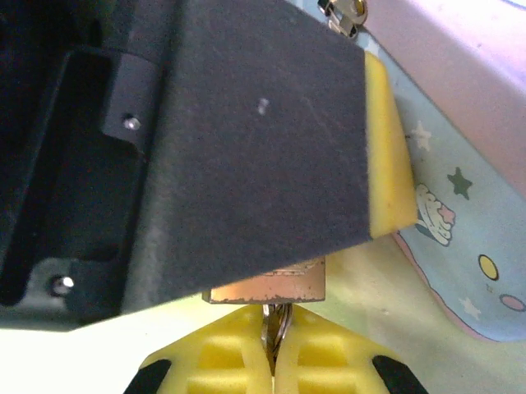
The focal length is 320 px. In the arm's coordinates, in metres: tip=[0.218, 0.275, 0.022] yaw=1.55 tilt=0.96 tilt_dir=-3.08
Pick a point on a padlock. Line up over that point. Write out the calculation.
Padlock: pixel (267, 287)
Where the gripper would land: (271, 322)
Offset right in the picture ≈ 0.003 m
Offset up in the picture ≈ 0.002 m
Picture right, in the arm's axes = (cos(yaw), sin(yaw)) = (cos(1.55), sin(1.55)) = (0.021, 1.000)
Picture up, in the arm's axes = (-sin(yaw), cos(yaw)) = (-1.000, 0.021)
Move = offset right × picture right + offset up × picture up = 0.003 × (0.021, 1.000) + 0.002 × (-1.000, 0.021) = (-0.002, 0.003) m
New position = tip + move = (0.218, 0.275) + (-0.002, 0.003) = (0.216, 0.278) m
Distance to move = √((-0.002)² + 0.003²) = 0.004 m
Lined up before moving (within 0.02 m)? 0.004 < 0.02, so yes
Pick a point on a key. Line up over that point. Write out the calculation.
Key: pixel (276, 320)
Where the gripper would land: (271, 322)
Offset right in the picture ≈ 0.002 m
Offset up in the picture ≈ -0.002 m
Picture right, in the arm's axes = (cos(yaw), sin(yaw)) = (cos(1.55), sin(1.55)) = (0.021, 1.000)
Picture up, in the arm's axes = (-sin(yaw), cos(yaw)) = (-1.000, 0.021)
Move = offset right × picture right + offset up × picture up = 0.002 × (0.021, 1.000) + (-0.002) × (-1.000, 0.021) = (0.002, 0.002) m
New position = tip + move = (0.218, 0.275) + (0.002, 0.002) = (0.220, 0.277) m
Distance to move = √(0.002² + 0.002²) = 0.003 m
Lined up before moving (within 0.02 m)? 0.003 < 0.02, so yes
